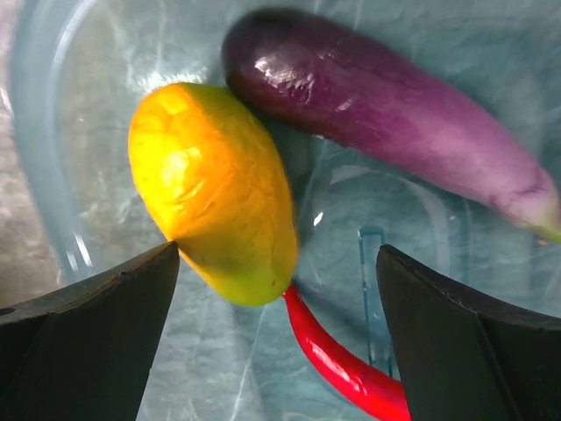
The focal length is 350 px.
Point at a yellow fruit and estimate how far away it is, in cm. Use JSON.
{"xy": [209, 177], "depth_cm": 13.1}
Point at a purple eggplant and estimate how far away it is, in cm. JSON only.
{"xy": [326, 79], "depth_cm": 12.5}
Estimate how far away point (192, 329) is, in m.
0.25
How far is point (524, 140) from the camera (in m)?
0.16
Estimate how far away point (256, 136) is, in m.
0.14
